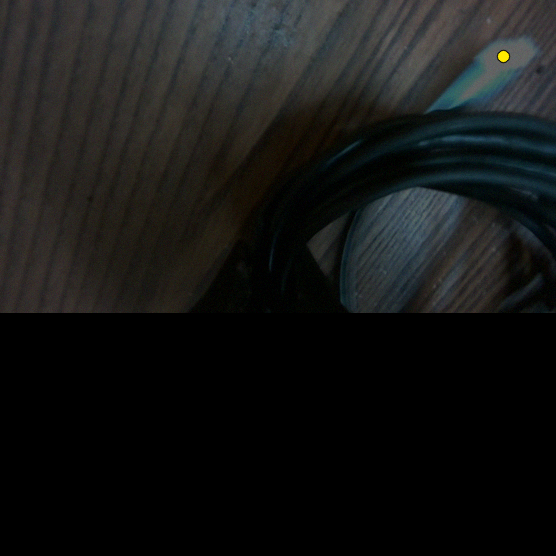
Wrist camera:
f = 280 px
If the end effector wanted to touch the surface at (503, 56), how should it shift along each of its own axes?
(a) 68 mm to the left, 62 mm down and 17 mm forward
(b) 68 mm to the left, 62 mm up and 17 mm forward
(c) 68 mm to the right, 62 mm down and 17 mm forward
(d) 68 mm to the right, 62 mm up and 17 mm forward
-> (d) 68 mm to the right, 62 mm up and 17 mm forward
